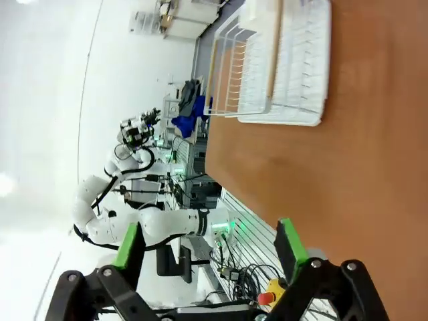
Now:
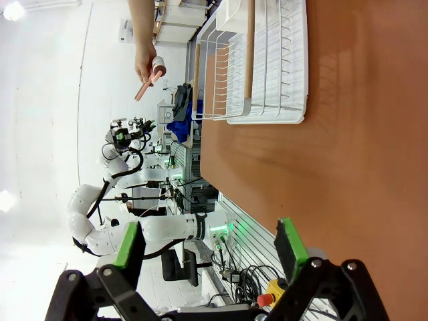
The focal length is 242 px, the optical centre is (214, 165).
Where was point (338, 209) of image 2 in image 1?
[348, 212]
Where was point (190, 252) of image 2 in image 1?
[186, 248]
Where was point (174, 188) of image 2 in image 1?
[175, 184]
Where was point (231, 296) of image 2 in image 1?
[228, 294]
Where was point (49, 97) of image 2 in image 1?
[54, 83]
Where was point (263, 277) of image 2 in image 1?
[263, 276]
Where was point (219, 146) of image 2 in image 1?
[227, 144]
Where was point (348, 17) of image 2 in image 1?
[371, 28]
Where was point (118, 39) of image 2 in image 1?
[127, 29]
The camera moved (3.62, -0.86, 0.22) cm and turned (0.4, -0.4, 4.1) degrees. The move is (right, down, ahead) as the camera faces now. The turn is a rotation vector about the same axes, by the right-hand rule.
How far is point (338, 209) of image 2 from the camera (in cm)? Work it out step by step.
In image 1: (348, 212)
Lens distortion: too large to triangulate
Depth by eye ≈ 39.8 cm
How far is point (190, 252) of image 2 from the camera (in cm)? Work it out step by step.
In image 1: (186, 248)
Lens distortion: too large to triangulate
Depth by eye ≈ 253.0 cm
